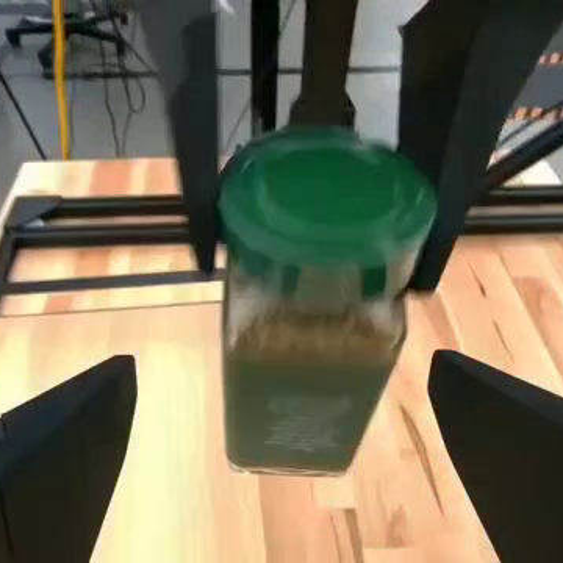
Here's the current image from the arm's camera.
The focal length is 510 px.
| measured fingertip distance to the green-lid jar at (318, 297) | 20 mm |
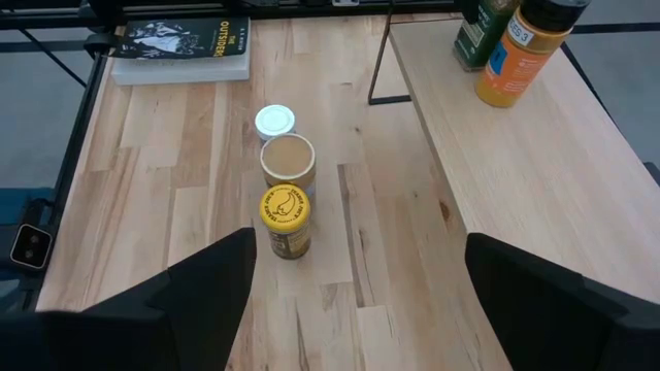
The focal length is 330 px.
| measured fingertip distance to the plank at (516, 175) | 255 mm |
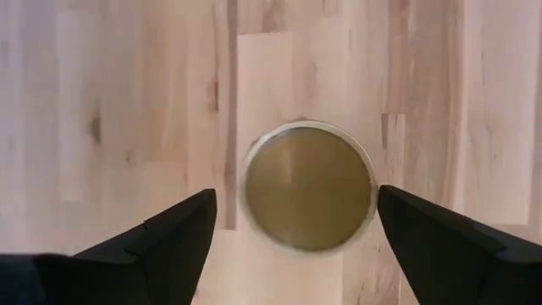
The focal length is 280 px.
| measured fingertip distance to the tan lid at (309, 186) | 9 mm |
